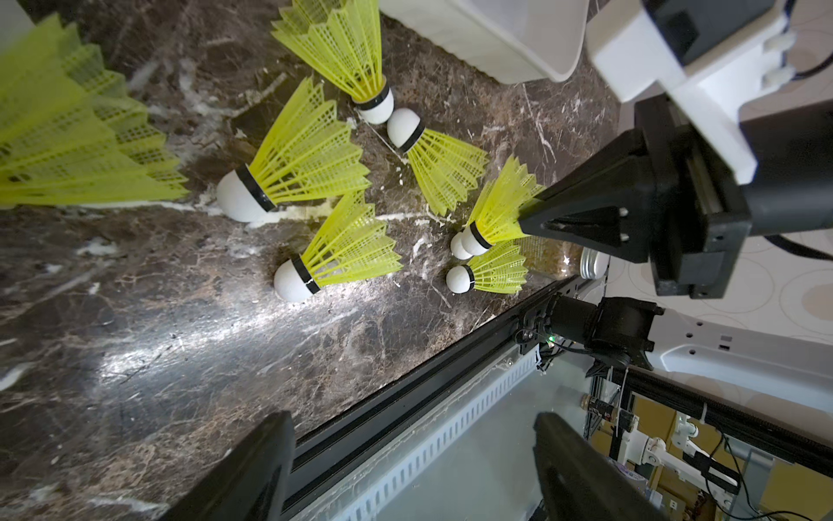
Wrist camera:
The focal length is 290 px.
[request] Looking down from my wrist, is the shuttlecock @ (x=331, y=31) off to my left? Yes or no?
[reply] Yes.
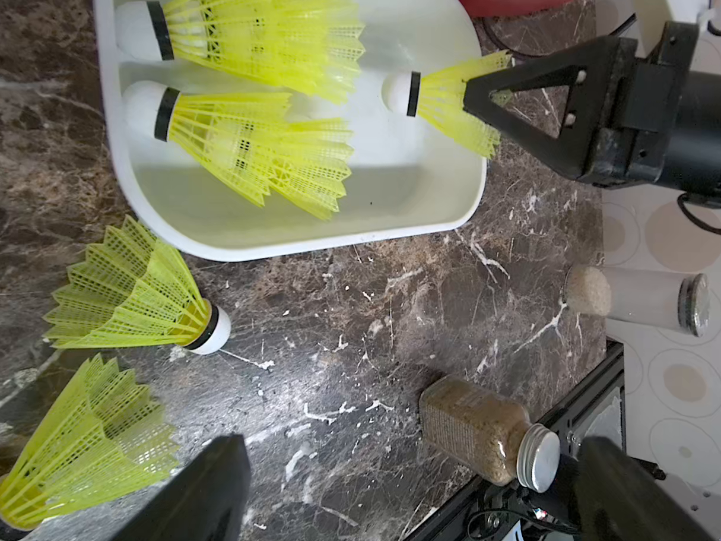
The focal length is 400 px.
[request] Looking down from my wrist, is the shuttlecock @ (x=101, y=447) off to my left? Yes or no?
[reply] Yes.
